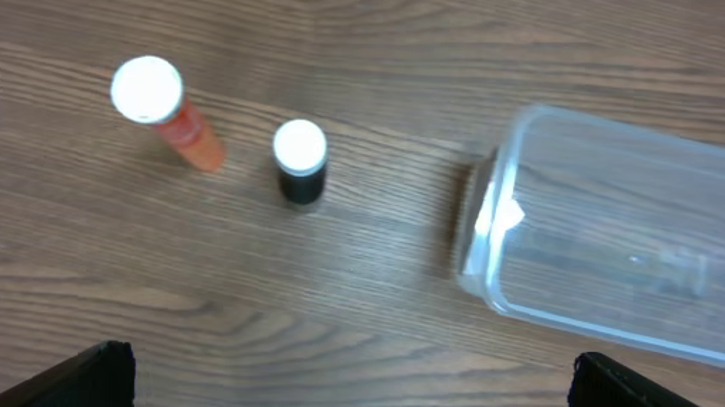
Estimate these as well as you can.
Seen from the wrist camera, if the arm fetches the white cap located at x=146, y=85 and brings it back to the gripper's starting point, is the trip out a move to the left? yes
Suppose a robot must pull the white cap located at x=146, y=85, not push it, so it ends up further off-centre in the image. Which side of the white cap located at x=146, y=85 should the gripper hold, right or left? left
